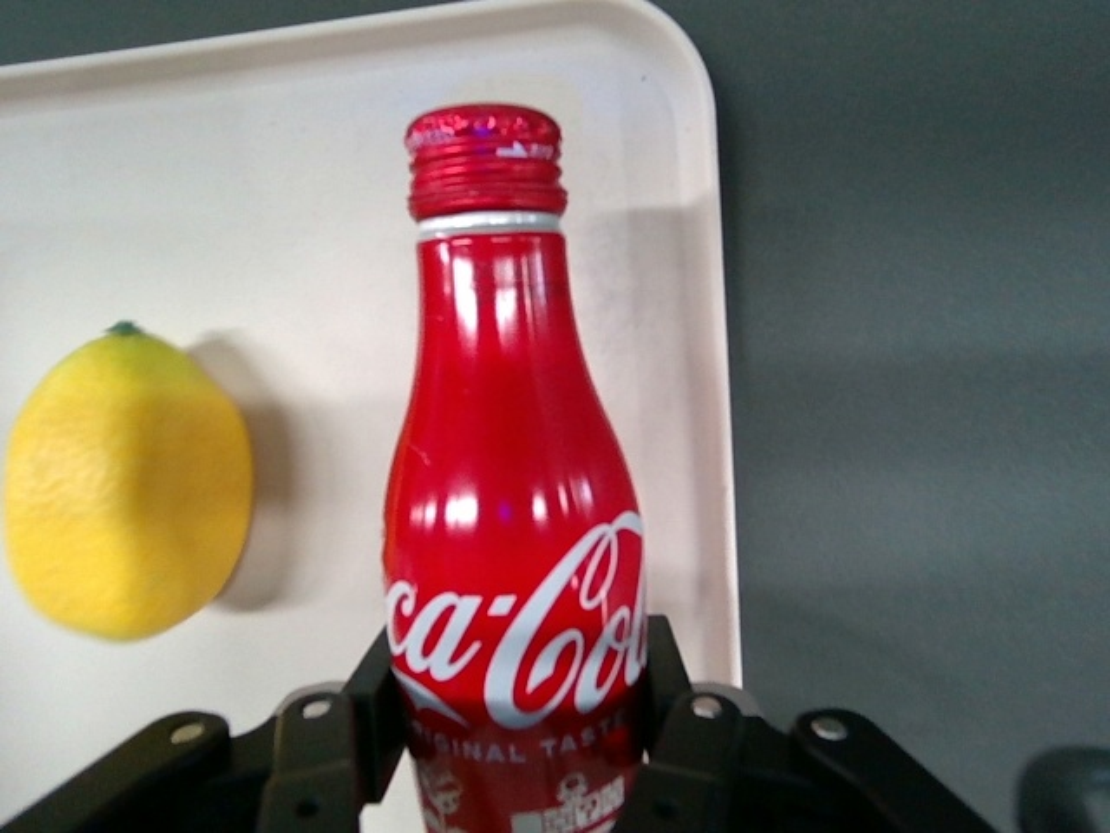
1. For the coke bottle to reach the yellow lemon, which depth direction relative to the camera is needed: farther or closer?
Farther
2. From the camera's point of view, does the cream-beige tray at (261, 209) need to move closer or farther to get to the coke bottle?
Closer
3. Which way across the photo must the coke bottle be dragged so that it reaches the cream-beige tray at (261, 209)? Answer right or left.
Left
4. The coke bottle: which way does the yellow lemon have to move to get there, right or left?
Right
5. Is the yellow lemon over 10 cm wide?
No
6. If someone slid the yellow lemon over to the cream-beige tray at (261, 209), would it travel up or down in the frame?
Up
